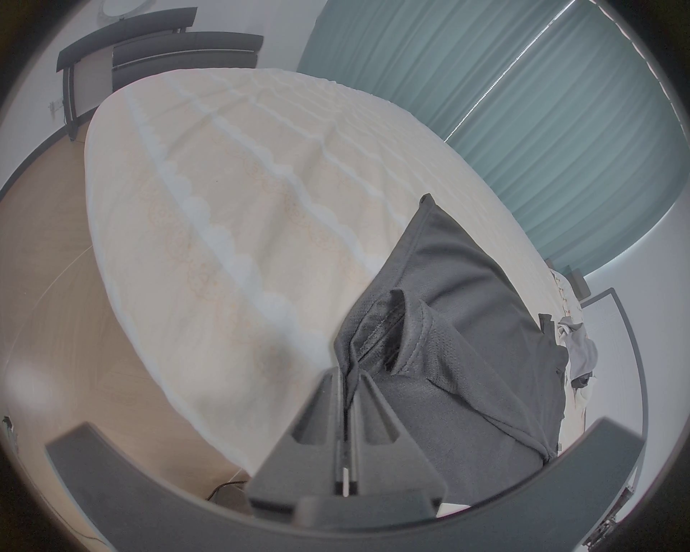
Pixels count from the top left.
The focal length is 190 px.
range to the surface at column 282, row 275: 0.104 m
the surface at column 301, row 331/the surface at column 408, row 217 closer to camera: the surface at column 301, row 331
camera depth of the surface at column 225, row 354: 0.074 m
